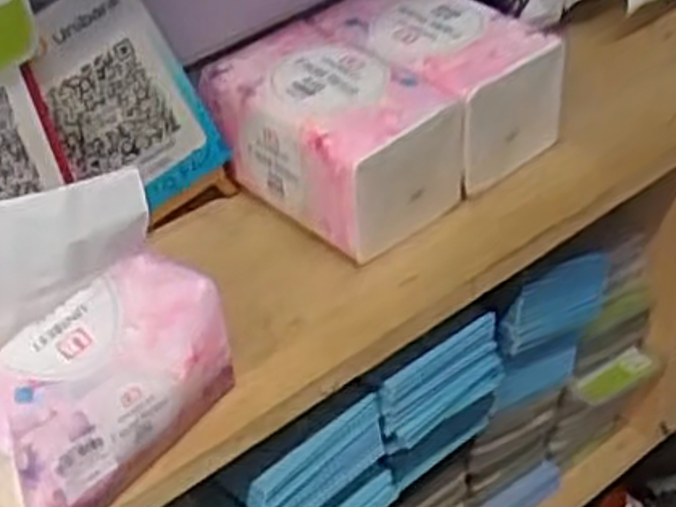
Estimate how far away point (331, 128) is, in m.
0.632
